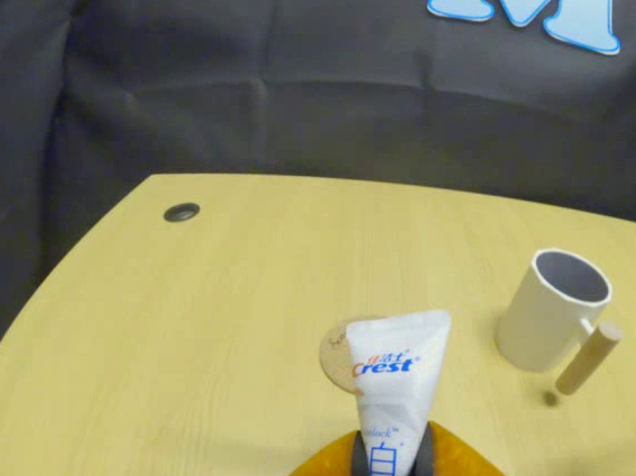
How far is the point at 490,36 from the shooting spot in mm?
575

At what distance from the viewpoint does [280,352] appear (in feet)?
1.118

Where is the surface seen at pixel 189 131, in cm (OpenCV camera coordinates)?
(-31.6, -29.3, 79.5)

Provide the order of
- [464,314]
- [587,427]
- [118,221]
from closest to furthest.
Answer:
[587,427]
[464,314]
[118,221]

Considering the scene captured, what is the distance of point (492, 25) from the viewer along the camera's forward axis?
1.836 feet

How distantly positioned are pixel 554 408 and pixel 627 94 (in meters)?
0.787

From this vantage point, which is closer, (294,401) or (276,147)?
(294,401)

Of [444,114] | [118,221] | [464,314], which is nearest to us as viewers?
[464,314]

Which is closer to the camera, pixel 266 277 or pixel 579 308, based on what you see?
pixel 579 308

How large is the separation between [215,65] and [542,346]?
836mm

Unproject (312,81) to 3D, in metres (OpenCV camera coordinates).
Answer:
(-0.028, -0.378, 0.700)

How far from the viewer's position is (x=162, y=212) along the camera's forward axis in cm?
60.4

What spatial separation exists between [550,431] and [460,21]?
2.618 ft

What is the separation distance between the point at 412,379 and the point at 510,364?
27.1cm

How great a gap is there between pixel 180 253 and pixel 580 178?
33.40 inches

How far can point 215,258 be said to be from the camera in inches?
18.94

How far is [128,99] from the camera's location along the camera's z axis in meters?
0.764

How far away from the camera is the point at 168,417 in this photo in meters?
0.264

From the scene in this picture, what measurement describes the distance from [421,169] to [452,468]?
29.43 inches

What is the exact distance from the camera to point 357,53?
25.68 inches

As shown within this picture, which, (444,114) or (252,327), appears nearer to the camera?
(252,327)

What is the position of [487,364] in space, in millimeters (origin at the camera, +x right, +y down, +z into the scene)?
(167, 143, 309)

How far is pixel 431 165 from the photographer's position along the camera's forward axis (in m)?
0.753
